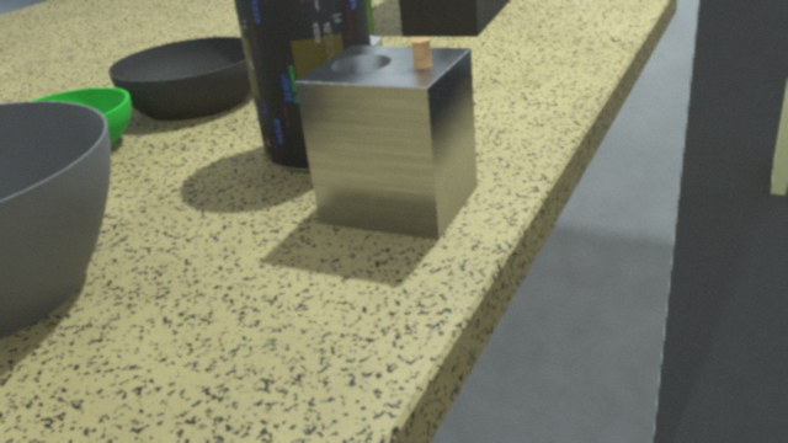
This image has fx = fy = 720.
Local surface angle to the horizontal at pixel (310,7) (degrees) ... 90
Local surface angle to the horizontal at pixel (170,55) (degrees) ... 77
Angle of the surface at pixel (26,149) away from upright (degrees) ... 20
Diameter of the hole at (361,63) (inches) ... 1.2
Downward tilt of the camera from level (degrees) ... 29
